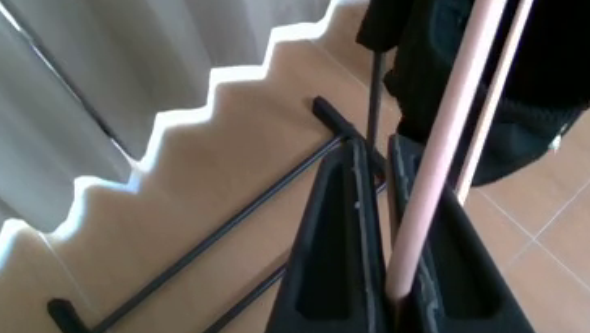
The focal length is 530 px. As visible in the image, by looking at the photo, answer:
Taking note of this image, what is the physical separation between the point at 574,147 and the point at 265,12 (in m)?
0.820

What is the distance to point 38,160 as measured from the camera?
1.107m

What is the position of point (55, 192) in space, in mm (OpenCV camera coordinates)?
(-517, 56, 1183)

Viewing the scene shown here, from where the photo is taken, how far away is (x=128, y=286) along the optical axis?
1.187 meters

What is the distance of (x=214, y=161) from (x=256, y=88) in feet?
0.750

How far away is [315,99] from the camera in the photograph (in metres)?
1.331

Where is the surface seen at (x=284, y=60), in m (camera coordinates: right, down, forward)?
(-0.026, -0.281, 1.419)

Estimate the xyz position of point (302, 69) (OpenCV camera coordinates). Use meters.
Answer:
(0.021, -0.257, 1.404)

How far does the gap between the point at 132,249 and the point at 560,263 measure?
3.161 ft

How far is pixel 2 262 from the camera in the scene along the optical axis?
122.9cm

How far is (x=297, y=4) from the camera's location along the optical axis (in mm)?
1367

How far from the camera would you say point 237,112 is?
4.459ft

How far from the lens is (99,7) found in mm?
986

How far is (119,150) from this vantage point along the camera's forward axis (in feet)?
3.949

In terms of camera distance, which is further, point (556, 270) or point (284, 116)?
point (284, 116)

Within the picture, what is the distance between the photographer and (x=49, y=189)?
3.815 feet

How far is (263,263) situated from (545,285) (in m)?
0.623

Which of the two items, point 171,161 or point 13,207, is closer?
point 13,207

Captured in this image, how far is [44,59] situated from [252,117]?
541 mm

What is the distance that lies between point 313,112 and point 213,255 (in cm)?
43.1
